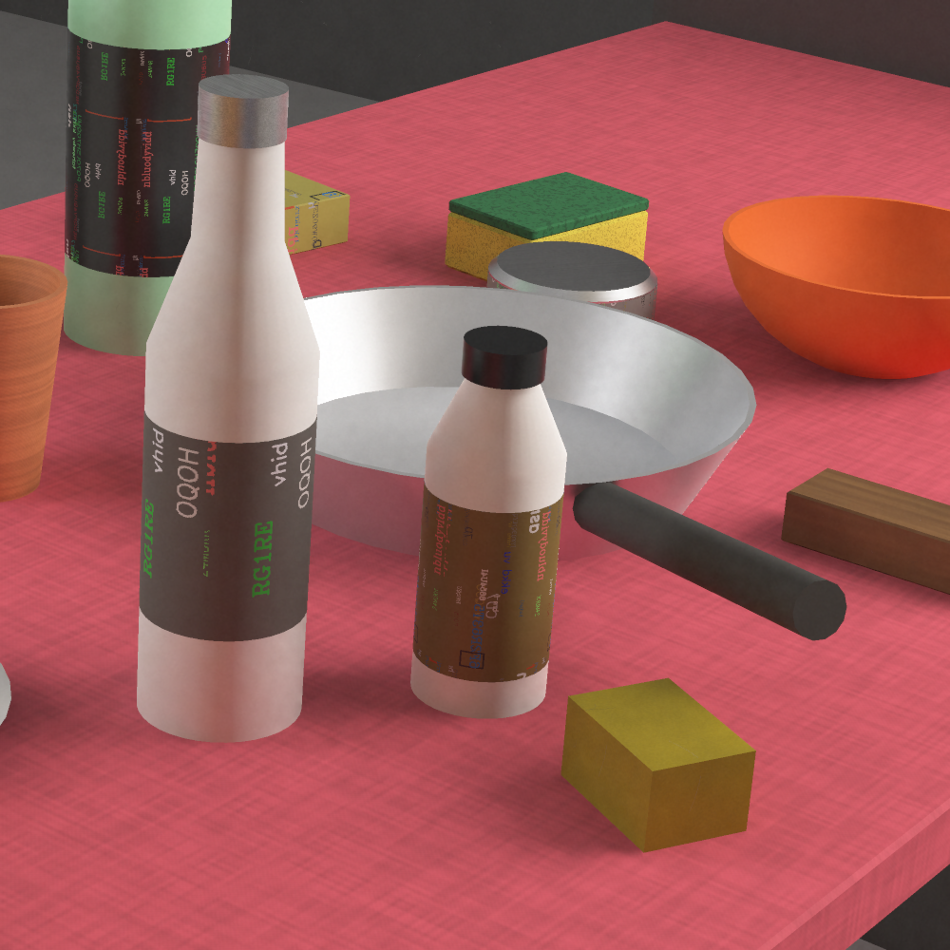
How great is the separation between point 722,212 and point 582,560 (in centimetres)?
50.8

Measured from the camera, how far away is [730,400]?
1.25 meters

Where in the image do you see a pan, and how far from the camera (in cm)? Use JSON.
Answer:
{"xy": [600, 411], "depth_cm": 131.2}

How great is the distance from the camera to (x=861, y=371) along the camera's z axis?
1378mm

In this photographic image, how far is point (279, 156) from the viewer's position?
3.092 ft

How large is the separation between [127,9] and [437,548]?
388 mm

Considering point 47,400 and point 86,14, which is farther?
point 86,14

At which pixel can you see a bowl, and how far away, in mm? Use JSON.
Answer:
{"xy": [848, 259], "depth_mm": 1474}

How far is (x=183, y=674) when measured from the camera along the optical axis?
993 millimetres

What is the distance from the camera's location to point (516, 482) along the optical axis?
99.6cm

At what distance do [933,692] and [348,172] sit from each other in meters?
0.68

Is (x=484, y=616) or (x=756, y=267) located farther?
(x=756, y=267)

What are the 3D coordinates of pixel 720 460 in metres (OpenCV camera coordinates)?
(0.103, -0.006, 1.188)

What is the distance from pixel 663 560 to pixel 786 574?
8.2 centimetres

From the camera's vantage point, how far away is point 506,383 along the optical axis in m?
0.99

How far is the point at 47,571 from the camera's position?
3.678 ft

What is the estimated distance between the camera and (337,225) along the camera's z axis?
1.52 meters

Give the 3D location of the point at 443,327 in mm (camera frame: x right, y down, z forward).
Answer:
(-15, -70, 1332)

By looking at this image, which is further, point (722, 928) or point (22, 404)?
point (22, 404)
